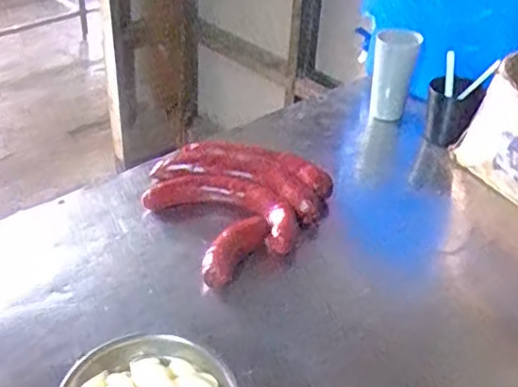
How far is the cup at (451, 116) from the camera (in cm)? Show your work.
Edge pixels: (443, 76), (443, 147)
Actual size ≈ 11.3 cm
Size in the image = 147 - 76 = 71 px
Focal length ≈ 600 px
Depth = focal length * actual size / size in the image = 600 * 11.3 / 71 = 95.5 cm
